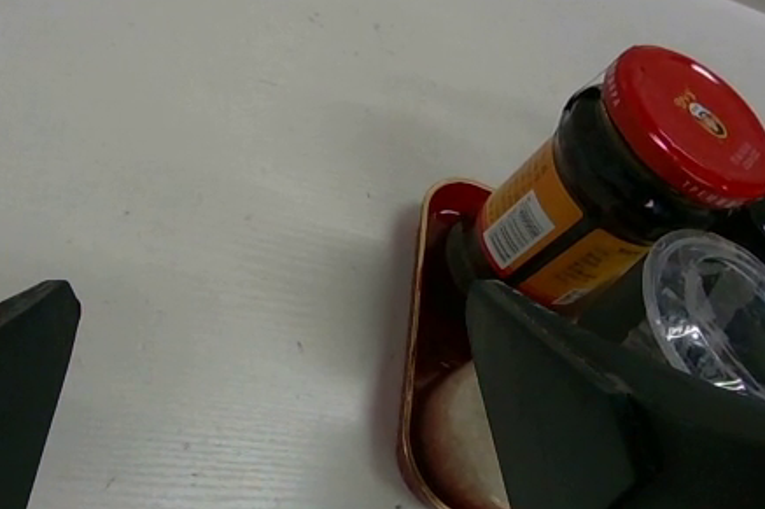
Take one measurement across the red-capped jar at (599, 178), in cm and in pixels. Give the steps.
Physical span ≈ 12.7 cm
Opposite edges: (450, 265), (739, 97)
Span in pixels = √((739 − 450)² + (265 − 97)²) = 334 px
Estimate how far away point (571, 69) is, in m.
0.474
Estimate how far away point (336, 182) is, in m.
0.342
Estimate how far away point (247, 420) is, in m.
0.262
